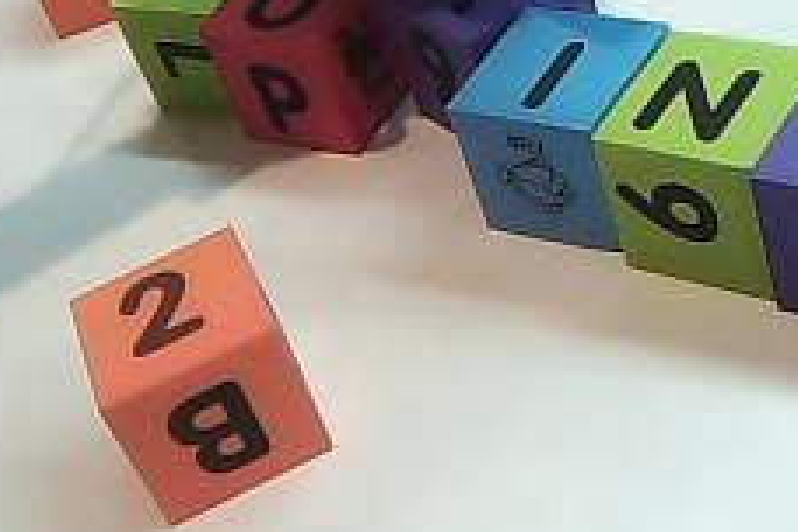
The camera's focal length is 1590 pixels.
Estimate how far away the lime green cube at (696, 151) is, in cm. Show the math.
Actual size ~ 6.7 cm
Edge pixels: (669, 271), (723, 39)
Size in pixels = sqrt((723 - 669)**2 + (271 - 39)**2) = 238 px
Depth = focal length * actual size / size in pixels = 1590 * 6.7 / 238 = 44.8 cm
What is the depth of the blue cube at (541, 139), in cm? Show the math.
Actual size ~ 6.9 cm
Edge pixels: (520, 233), (571, 11)
Size in pixels = sqrt((571 - 520)**2 + (233 - 11)**2) = 228 px
Depth = focal length * actual size / size in pixels = 1590 * 6.9 / 228 = 48.1 cm
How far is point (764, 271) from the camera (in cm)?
43.1
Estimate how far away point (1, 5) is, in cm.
70.7
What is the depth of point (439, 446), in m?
0.434
